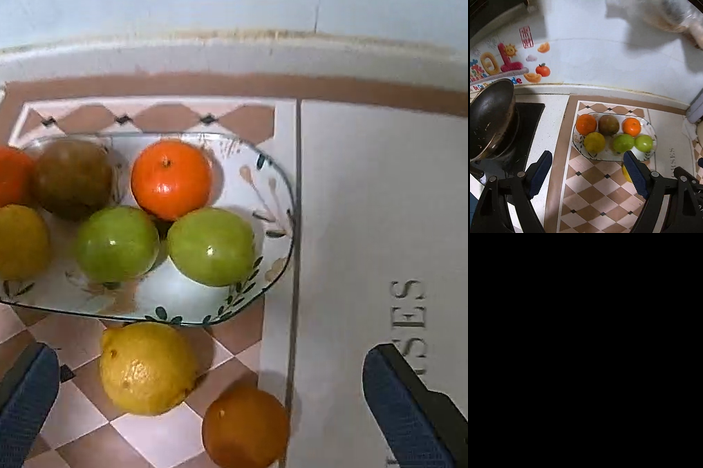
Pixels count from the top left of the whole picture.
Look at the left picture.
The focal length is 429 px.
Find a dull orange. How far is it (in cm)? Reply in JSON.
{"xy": [244, 429], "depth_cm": 22.7}
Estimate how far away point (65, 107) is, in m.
0.419
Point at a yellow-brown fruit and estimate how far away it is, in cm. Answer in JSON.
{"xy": [15, 241], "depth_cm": 29.1}
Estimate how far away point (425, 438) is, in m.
0.073
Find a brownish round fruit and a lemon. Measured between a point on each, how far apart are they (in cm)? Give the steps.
Brownish round fruit: at (75, 178), depth ≈ 30.3 cm
Lemon: at (147, 367), depth ≈ 24.1 cm
Difference across the image ≈ 13.4 cm
Depth difference = 30.3 - 24.1 = 6.2 cm
Total distance = √(difference across the image² + depth difference²) = √(13.4² + 6.2²) = 14.8 cm
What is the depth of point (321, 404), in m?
0.274
